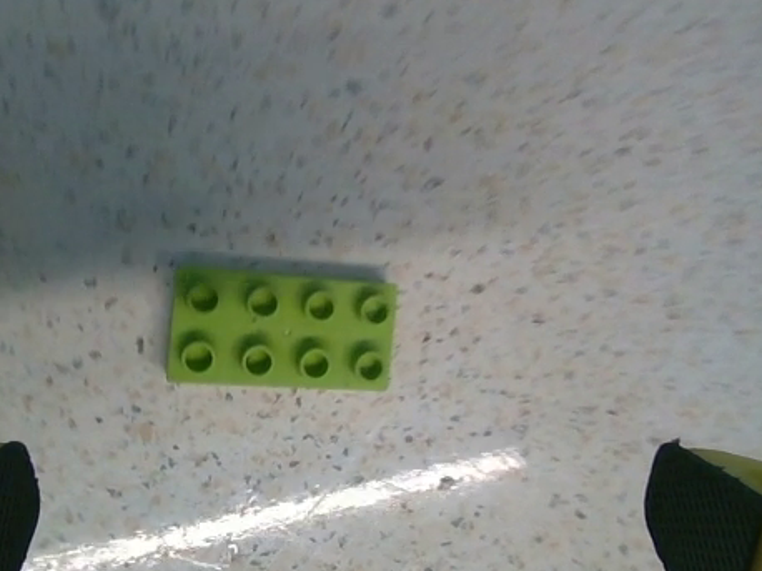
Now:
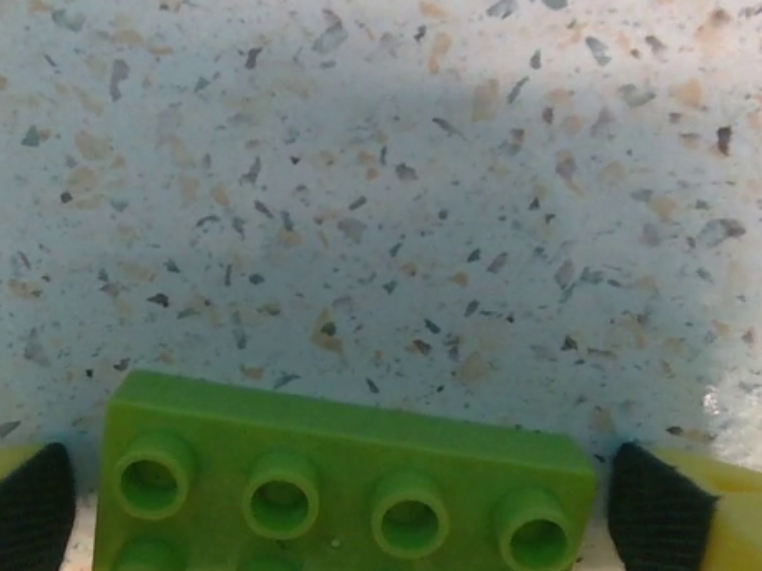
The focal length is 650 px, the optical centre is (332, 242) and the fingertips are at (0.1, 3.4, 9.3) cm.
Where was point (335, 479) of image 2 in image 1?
[286, 293]
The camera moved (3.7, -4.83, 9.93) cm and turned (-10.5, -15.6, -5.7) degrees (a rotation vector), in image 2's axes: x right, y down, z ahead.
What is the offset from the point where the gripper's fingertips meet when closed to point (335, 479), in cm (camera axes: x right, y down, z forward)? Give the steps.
Same point in image 1: (286, 293)
Lens distortion: small
Corrected for the turn = (286, 293) rotated by (10.5, 15.6, 5.7) degrees = (466, 177)
Parallax in y = 177 - 479 = -302 px
Pixels from centre = 177 - 242 = -65 px
Depth = (focal length * move down - pixels from centre * move ahead) / parallax = (650 * (-4.83) - (-65) * 9.93) / (-302) = (-3139.5 - (-645.45)) / (-302) = -2494.05 / (-302) = 8.3 cm
Right of the camera = (x - centre x) * depth / focal length = (335 - 332) * 8.3 / 650 = 0.0 cm
Down from the camera = (y - centre y) * depth / focal length = (479 - 242) * 8.3 / 650 = 3.0 cm
From the fingertips = (right, down, depth) - fingertips = (0.0, 3.0, 8.3) - (0.1, 3.4, 9.3) = (-0.1, -0.4, -1.0) cm
Between the fingers? yes
